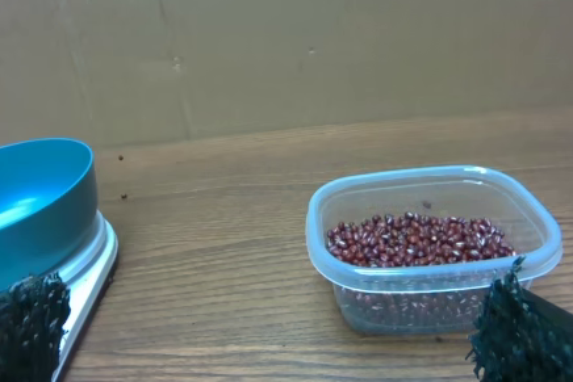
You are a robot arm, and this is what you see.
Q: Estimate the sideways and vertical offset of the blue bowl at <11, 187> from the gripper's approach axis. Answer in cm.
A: You'd move 26.5 centimetres to the left and 14.1 centimetres down.
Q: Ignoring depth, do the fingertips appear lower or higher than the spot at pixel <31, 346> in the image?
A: In the image, the fingertips appear higher than the spot at pixel <31, 346>.
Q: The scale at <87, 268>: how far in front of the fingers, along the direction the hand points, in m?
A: Around 0.209 metres to go.
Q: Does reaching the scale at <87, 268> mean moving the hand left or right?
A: Should be left.
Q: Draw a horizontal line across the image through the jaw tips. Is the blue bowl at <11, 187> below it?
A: No.
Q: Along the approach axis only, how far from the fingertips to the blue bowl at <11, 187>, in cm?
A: Approximately 28.9 centimetres.
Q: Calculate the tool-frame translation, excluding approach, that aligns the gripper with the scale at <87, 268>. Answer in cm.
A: The in-plane displacement from the gripper axis to the scale at <87, 268> amounts to 16.2 centimetres to the left and 17.3 centimetres down.
